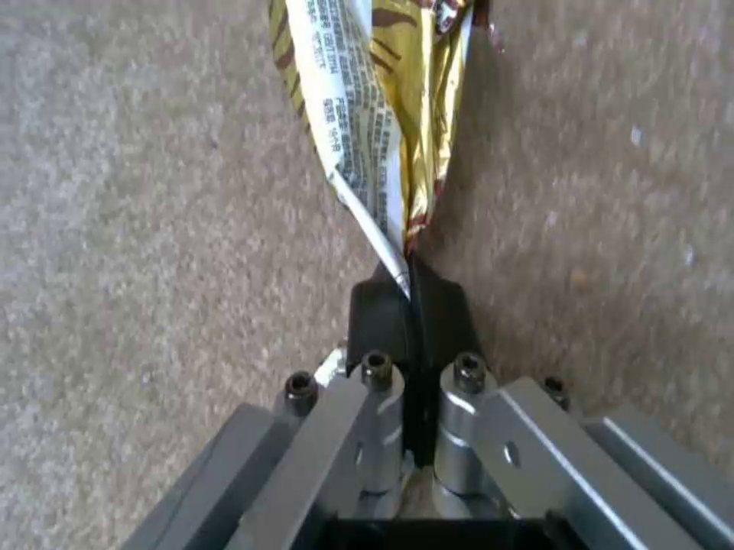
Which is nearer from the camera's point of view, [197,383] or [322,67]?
[322,67]

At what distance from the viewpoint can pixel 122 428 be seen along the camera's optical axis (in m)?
0.139

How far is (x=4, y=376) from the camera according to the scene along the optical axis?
151mm

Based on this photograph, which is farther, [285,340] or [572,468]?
[285,340]

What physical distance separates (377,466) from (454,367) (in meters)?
0.026

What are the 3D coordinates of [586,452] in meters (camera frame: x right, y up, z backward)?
(0.038, -0.024, -0.066)

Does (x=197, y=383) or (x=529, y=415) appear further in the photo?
(x=197, y=383)

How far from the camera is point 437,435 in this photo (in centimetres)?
9.7

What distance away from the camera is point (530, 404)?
0.075 m

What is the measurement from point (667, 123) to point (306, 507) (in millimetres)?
160

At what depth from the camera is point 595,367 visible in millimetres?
126

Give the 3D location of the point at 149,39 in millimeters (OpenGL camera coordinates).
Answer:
(-110, 88, -184)

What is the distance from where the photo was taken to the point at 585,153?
0.140m

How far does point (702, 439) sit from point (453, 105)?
4.36 inches

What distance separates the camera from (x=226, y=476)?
0.065m

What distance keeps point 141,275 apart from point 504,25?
0.563 ft

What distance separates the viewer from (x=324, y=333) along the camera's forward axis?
0.452 ft

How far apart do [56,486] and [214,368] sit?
66 millimetres

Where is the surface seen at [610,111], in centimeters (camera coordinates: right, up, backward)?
(9.2, 4.7, -14.2)

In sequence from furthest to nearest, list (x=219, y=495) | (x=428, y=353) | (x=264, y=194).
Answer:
(x=264, y=194) > (x=428, y=353) > (x=219, y=495)

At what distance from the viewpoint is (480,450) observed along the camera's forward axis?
0.087 meters

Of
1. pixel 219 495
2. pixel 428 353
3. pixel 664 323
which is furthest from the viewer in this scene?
pixel 664 323
